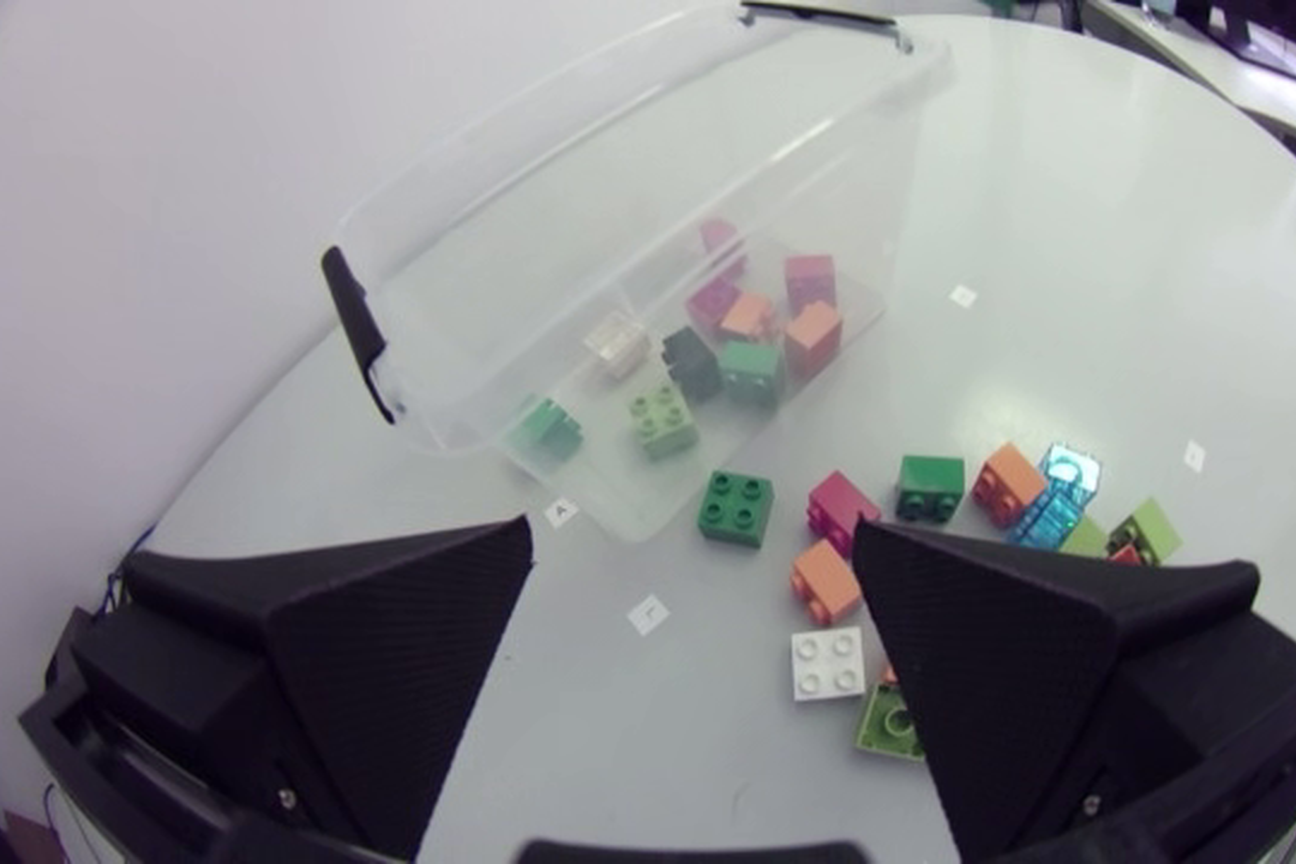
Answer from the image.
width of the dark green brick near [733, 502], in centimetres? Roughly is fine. 3 centimetres
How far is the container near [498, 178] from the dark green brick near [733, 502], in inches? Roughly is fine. 9 inches
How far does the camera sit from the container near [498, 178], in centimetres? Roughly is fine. 28 centimetres
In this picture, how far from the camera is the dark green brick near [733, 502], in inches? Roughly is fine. 11 inches
